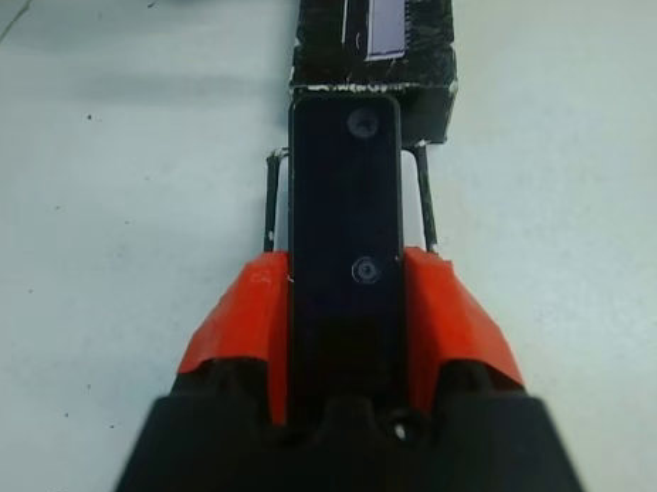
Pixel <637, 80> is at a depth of 6.3 in.
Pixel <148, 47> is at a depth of 7.7 in.
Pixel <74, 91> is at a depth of 7.3 in.
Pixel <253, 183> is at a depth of 6.2 in.
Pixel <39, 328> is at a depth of 5.4 in.
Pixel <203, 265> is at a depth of 5.7 in.
